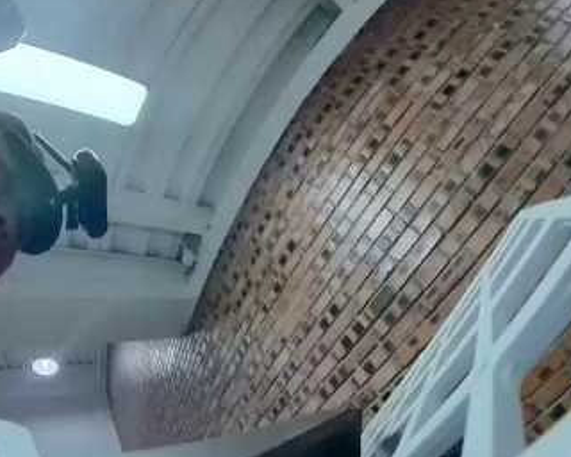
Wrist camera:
**Question:** Can you tell if the point at (532, 422) is closer to the camera than the point at (322, 134)? Answer yes or no.
**Answer:** Yes

**Question:** Need the farther of the point at (281, 275) and the point at (163, 204) from the camera.
**Answer:** The point at (163, 204)

**Question:** Give me the range from the camera to the point at (297, 402). (in mm) A rough figure will do.
**Answer:** Roughly 989 mm

**Question:** I need the actual distance from the point at (163, 204) to the point at (159, 372), not the on-screen one. (in mm) A rough figure will do.
**Answer:** Roughly 1538 mm

**Question:** Compare the depth of the point at (313, 118) and the point at (159, 372). Which is farther?
**Answer:** The point at (159, 372)

**Question:** From the point at (322, 134), how far is the point at (281, 275)? (in mm) A rough figure will do.
**Answer:** Roughly 630 mm

**Question:** How much distance lies between the point at (532, 422) and the point at (313, 118), point to point? (in mm) A rough figure will do.
**Answer:** Roughly 1416 mm

